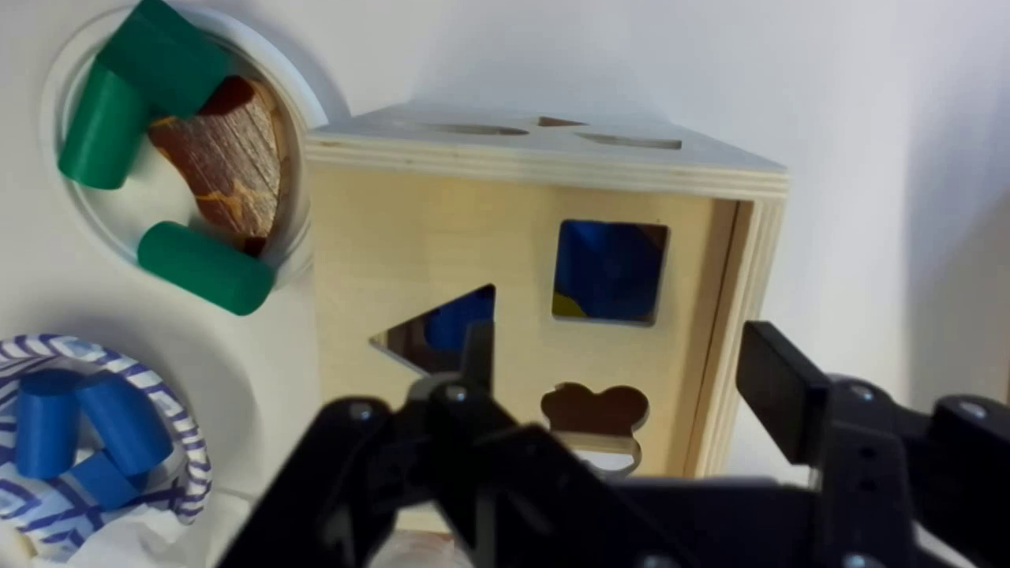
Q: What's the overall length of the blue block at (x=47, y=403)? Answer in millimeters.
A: about 67 millimeters
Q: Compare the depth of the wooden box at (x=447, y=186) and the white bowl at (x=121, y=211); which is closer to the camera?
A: the wooden box
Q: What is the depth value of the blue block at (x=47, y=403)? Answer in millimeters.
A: about 331 millimeters
